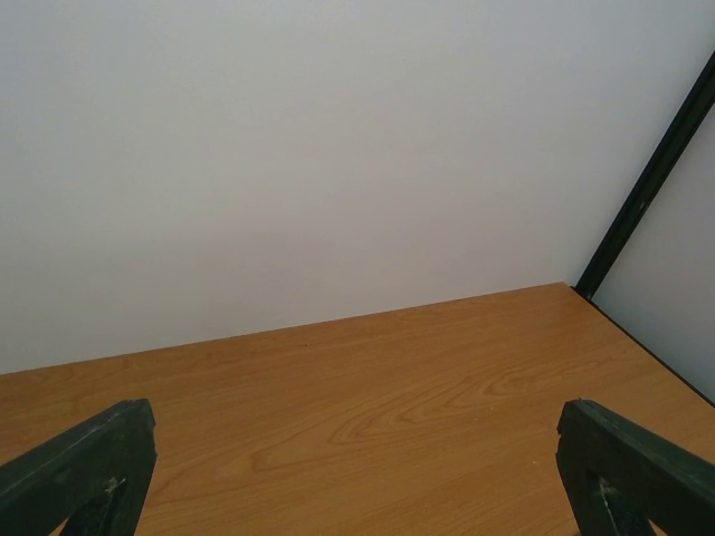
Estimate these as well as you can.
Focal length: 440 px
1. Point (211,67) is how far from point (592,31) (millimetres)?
464
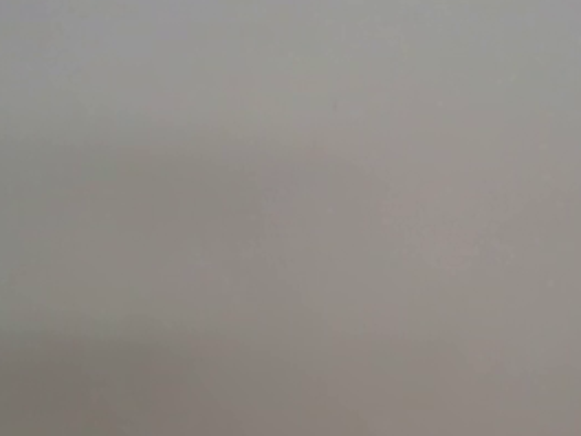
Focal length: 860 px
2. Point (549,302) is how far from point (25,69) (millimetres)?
273
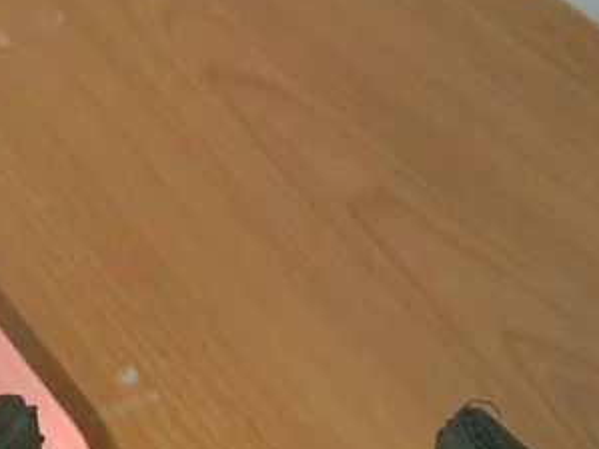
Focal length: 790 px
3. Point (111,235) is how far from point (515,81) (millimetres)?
236
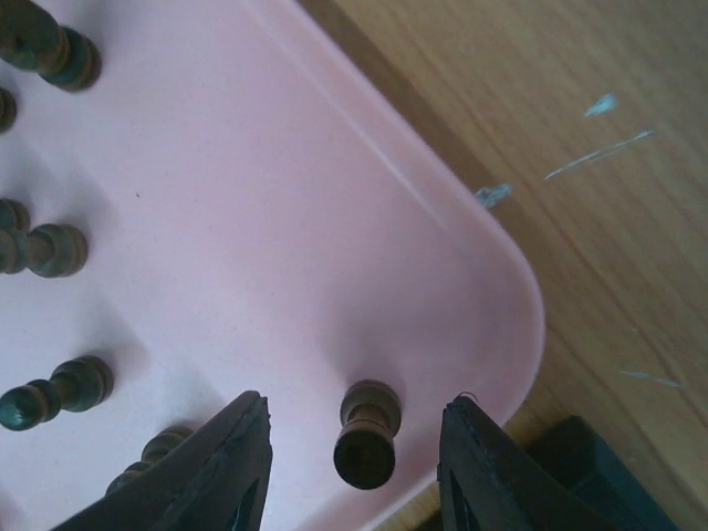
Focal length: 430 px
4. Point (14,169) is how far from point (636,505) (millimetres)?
194
